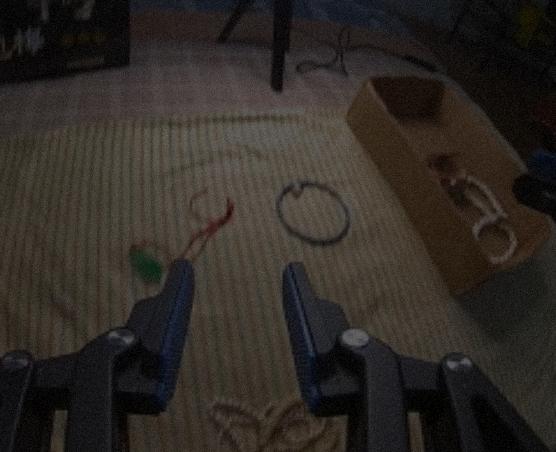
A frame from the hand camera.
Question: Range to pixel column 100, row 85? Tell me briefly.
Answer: Pixel column 100, row 85 sits about 34.2 cm away.

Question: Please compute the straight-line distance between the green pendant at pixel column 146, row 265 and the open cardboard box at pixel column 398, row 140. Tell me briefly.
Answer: Estimated: 26.4 cm.

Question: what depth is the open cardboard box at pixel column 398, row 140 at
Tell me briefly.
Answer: It's roughly 33.6 cm from the lens.

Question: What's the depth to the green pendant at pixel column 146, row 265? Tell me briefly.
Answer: The green pendant at pixel column 146, row 265 sits about 25.4 cm away.

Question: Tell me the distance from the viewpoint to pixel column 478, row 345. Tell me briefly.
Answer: Roughly 29.7 cm from the viewpoint.

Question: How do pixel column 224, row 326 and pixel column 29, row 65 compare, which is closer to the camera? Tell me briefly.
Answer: That would be pixel column 224, row 326.

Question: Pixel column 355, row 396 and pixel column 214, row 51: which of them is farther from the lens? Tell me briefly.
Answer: I think pixel column 214, row 51.

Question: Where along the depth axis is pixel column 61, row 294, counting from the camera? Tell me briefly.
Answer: 22.0 cm or so.

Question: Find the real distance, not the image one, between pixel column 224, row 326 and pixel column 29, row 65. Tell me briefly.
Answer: Close to 35.7 cm.

